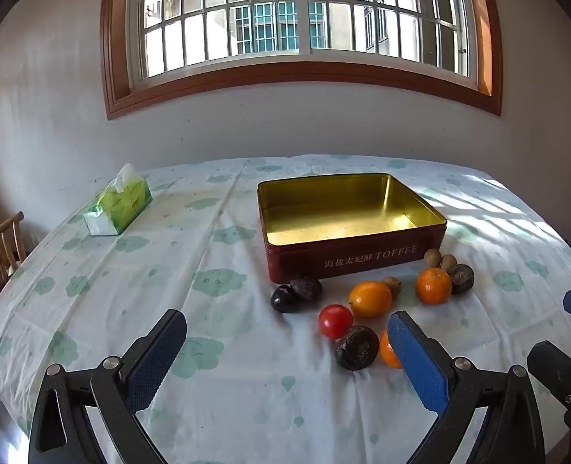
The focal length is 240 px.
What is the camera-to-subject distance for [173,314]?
95 mm

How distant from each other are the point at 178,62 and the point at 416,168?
1.00m

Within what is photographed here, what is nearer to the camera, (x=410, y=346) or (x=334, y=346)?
(x=410, y=346)

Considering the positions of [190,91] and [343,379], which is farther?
[190,91]

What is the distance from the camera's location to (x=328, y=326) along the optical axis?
18.1 centimetres

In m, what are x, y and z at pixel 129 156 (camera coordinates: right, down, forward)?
(-0.617, -0.308, 0.774)

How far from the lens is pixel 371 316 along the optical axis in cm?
20.0

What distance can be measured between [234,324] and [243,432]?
0.11 meters

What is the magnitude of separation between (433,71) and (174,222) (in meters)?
0.97

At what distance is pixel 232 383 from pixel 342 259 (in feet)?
0.54

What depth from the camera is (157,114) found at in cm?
69.1

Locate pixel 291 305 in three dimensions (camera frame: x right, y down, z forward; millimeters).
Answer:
(6, 69, 218)

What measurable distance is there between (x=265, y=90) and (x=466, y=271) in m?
0.71

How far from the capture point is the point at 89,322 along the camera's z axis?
0.667 feet

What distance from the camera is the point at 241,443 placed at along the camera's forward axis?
0.12 m

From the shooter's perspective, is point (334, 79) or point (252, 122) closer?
point (334, 79)

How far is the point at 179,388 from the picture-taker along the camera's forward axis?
0.15 meters

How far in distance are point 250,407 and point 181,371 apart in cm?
7.0

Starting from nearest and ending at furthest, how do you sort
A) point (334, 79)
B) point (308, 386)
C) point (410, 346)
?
point (410, 346) < point (308, 386) < point (334, 79)

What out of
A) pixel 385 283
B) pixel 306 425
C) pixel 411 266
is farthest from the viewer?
pixel 411 266

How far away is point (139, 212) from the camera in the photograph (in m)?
0.42

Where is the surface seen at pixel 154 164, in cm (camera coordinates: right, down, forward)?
(-49.8, -26.3, 79.5)

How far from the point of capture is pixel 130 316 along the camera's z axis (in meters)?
0.22
